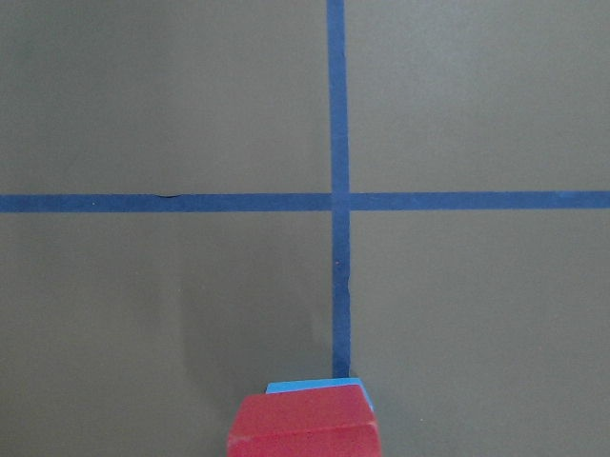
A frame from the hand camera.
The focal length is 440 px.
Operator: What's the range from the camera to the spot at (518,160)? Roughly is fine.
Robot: approx. 25 centimeters
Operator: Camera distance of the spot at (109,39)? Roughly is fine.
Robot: approx. 25 centimeters
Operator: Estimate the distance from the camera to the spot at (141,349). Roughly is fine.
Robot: approx. 24 centimeters
